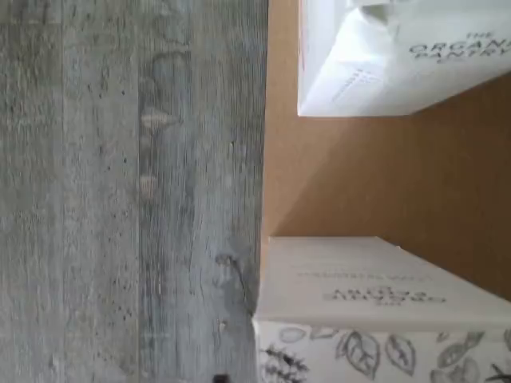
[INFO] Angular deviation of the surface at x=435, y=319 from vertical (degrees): 5
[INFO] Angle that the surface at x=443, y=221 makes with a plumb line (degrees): 90
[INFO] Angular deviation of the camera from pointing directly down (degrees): 4
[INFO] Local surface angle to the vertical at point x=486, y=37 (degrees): 9
